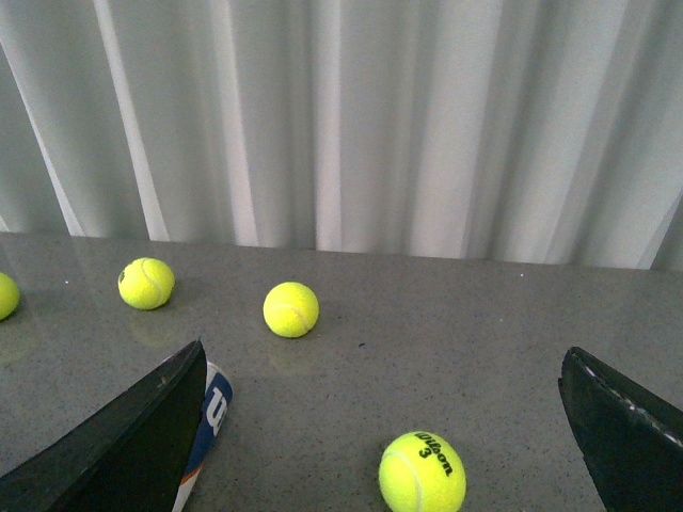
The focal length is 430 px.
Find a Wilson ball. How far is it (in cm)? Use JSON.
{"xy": [424, 472], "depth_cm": 30.3}
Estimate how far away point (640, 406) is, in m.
0.076
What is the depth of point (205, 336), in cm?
52.9
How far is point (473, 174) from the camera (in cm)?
63.3
